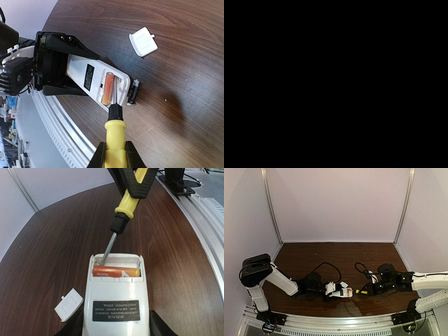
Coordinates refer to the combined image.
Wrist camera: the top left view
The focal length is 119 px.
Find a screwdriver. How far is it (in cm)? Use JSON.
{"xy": [115, 131], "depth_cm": 8.8}
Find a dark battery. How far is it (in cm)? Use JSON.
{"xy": [132, 91], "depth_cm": 18.3}
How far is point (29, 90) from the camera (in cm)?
46.8
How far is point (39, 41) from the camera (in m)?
0.15
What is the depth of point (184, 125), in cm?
14.0
